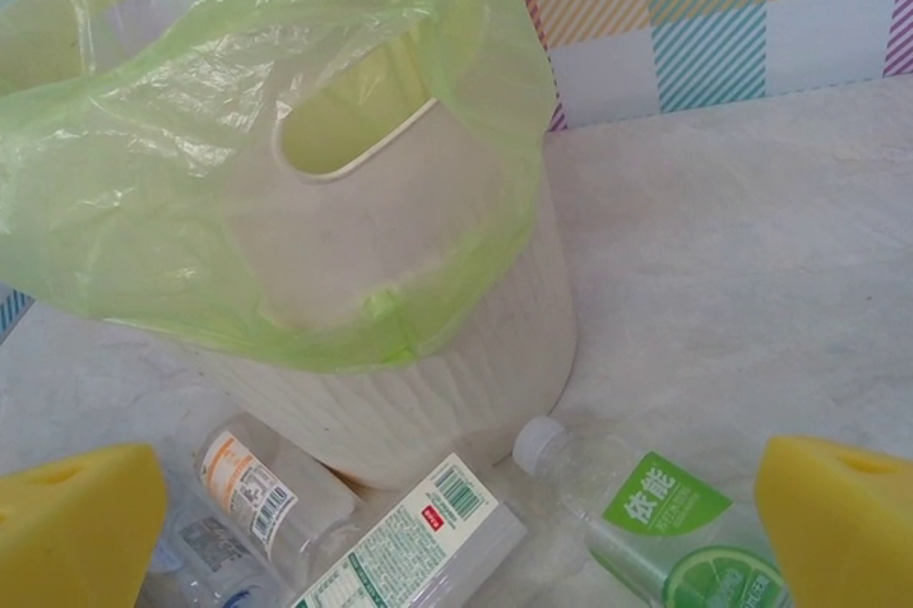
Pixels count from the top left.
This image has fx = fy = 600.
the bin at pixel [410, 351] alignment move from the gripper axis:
left: 0.7 inches and down: 2.9 inches
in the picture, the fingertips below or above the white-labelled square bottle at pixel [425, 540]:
above
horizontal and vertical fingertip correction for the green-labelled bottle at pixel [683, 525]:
right: 4.0 inches and down: 6.0 inches
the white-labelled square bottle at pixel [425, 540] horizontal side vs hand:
left
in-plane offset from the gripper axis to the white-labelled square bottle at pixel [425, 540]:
left: 0.5 inches and down: 7.0 inches
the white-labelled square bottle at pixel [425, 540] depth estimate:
11.1 inches
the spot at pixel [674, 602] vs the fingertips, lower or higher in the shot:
lower
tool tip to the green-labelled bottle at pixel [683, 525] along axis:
4.4 inches
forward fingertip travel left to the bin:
5.3 inches
